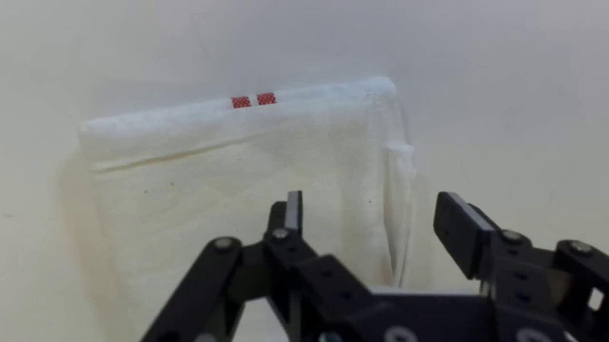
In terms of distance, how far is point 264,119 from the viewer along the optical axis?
0.195 meters

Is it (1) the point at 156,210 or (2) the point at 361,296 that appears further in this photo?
(1) the point at 156,210

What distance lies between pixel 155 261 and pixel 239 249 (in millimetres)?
119

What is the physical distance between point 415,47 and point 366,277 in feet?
0.456

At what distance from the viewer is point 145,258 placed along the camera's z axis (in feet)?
0.675

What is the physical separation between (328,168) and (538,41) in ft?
0.458

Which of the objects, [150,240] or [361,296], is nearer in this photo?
[361,296]

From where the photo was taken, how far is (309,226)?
8.26 inches

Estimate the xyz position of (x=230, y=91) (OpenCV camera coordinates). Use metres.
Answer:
(-0.042, -0.044, 0.191)

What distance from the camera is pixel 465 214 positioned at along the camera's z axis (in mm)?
144

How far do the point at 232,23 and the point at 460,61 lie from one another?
5.05 inches

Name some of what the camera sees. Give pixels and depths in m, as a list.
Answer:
- towel (228, 190): 0.201 m

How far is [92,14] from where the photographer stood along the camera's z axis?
0.177m

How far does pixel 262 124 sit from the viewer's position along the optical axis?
7.70 inches

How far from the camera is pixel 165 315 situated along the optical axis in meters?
0.086

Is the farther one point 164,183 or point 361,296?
point 164,183

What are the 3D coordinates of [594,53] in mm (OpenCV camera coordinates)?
(166, -69, 203)

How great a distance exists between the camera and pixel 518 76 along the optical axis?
0.663 ft
